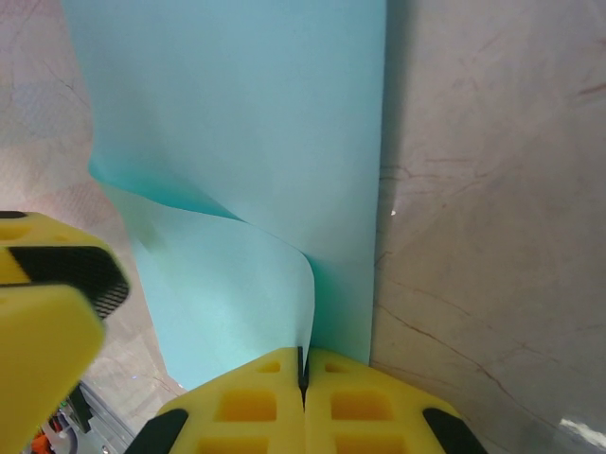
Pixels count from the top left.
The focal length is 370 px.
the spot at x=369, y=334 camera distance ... 7.6 cm
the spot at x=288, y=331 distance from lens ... 9.3 cm
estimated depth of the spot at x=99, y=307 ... 9.3 cm
